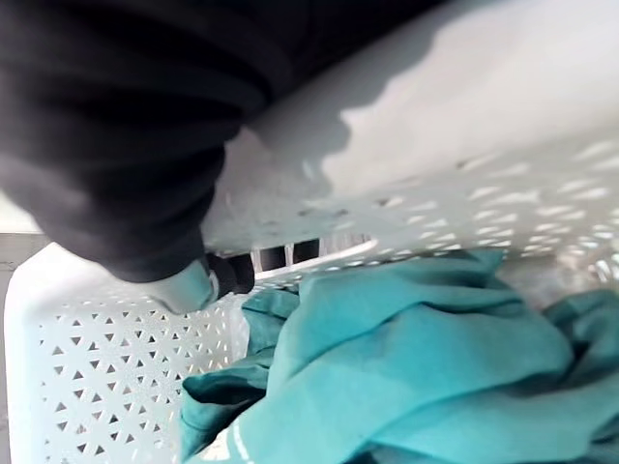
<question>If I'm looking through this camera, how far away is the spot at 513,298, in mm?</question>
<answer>approximately 100 millimetres</answer>
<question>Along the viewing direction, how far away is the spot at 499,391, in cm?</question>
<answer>approximately 7.9 centimetres</answer>
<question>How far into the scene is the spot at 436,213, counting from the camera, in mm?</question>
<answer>approximately 85 millimetres</answer>
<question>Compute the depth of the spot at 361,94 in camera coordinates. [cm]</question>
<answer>approximately 5.2 centimetres</answer>
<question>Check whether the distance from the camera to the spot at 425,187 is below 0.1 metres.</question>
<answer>yes</answer>
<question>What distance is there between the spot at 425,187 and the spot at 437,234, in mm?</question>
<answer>approximately 42 millimetres</answer>
